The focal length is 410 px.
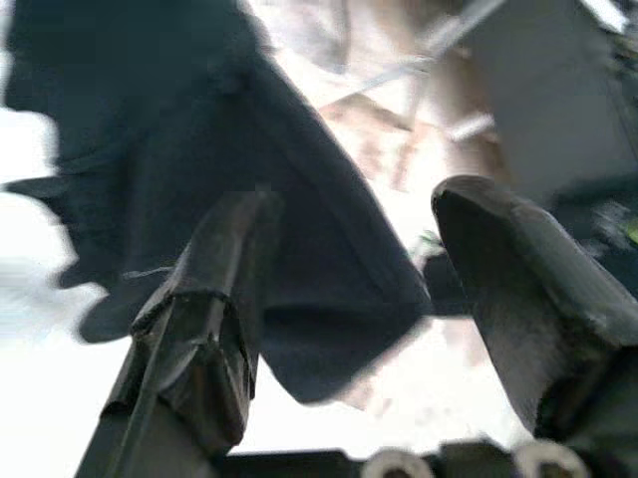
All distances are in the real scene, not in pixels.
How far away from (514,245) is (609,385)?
0.024 metres

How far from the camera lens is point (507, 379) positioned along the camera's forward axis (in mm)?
74

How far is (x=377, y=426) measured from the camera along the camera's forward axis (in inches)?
36.01

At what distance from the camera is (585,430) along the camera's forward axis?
0.063 metres

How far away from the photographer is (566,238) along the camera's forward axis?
67 millimetres

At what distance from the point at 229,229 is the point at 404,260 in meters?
0.053

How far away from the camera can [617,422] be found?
60mm

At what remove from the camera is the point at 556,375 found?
0.064 m

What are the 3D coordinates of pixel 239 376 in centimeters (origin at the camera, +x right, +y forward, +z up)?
(-1.4, 6.8, -2.4)

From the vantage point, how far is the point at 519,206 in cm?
7.3

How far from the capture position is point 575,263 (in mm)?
63

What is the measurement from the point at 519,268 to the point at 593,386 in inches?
0.80

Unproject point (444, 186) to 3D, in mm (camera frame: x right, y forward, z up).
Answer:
(30, 98, 12)

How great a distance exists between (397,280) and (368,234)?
15 millimetres

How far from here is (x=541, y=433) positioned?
6.8 centimetres

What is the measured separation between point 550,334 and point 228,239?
5.4cm

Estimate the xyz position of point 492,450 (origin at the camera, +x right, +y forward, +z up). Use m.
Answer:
(0.025, 0.059, -0.032)
